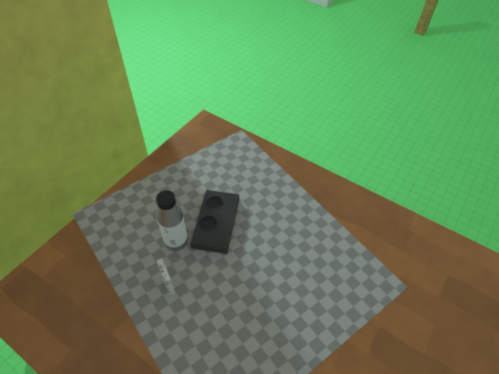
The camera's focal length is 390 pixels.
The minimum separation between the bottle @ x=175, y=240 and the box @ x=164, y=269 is 4.4 cm.
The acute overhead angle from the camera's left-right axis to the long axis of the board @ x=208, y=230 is 81 deg.
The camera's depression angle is 51 deg.
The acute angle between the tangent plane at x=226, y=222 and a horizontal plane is 0 deg.
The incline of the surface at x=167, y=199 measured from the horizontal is 0 deg.
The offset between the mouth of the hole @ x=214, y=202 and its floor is 0.9 cm.
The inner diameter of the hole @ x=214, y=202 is 3.4 cm.
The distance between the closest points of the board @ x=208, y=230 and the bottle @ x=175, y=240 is 1.0 cm.
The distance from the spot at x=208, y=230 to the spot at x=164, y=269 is 12.8 cm.
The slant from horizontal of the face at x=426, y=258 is 0 deg.
